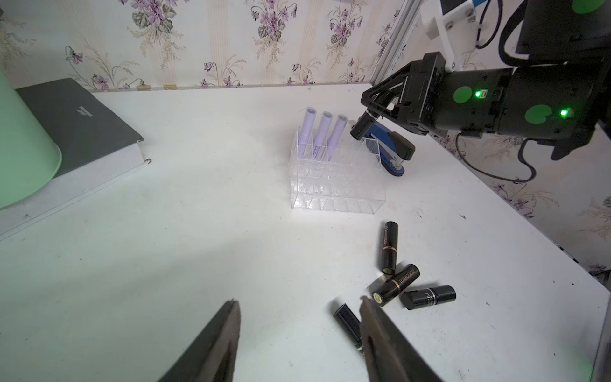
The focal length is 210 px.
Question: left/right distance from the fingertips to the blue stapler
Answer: Right by 192mm

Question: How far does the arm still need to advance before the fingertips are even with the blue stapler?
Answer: About 352mm

